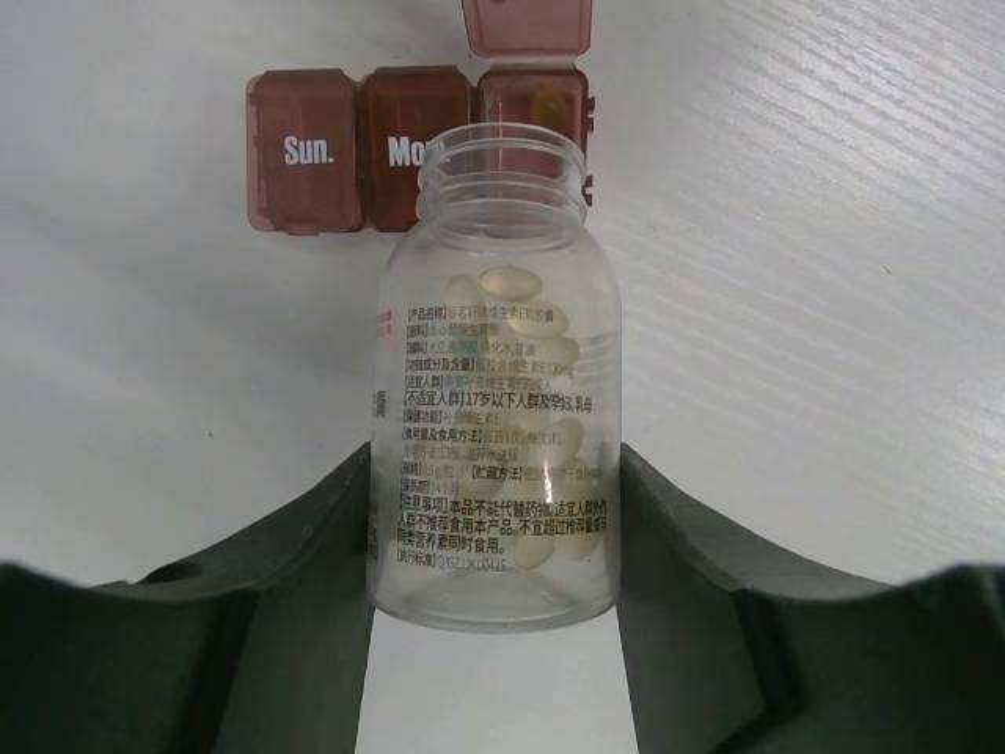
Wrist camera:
the bottle at <497, 443> width (real)	5 cm
length estimate for the bottle at <497, 443>	9 cm
camera-to-bottle at <497, 443> distance	10 cm
the lid at <504, 27> camera range	14 cm
